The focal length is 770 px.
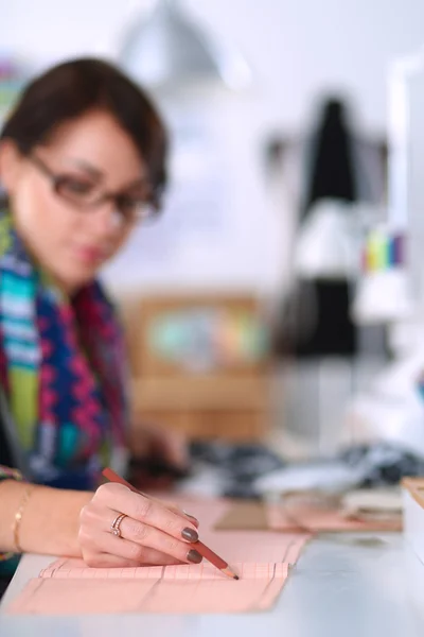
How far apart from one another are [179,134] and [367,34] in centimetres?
105

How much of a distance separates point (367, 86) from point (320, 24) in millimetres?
382

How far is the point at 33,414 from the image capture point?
45.4 inches

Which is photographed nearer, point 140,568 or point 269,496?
point 140,568

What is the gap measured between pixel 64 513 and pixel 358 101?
3.42 m

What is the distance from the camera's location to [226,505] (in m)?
1.07

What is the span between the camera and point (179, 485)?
1268mm

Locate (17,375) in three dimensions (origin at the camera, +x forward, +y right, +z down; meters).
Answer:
(1.14, -0.29, 0.08)

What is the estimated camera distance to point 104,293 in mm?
1562

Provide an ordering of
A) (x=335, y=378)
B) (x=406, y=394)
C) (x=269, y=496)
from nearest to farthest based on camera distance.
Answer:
1. (x=269, y=496)
2. (x=406, y=394)
3. (x=335, y=378)

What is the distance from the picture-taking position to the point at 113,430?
1358 mm

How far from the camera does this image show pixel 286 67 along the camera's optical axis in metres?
3.86

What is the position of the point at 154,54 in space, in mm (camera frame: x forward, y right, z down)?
(2445, -183, -834)

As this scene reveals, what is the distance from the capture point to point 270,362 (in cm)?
374

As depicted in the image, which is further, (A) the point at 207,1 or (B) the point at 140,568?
(A) the point at 207,1

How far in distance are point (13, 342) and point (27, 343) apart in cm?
2

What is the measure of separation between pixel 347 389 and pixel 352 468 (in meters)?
2.35

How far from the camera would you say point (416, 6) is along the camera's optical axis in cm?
376

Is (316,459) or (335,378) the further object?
(335,378)

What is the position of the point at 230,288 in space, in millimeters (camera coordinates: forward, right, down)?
(3877, 93, -152)

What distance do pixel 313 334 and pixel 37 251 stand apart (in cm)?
232

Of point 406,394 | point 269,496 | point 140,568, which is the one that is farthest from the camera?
point 406,394

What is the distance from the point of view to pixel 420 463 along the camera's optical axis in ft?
3.56
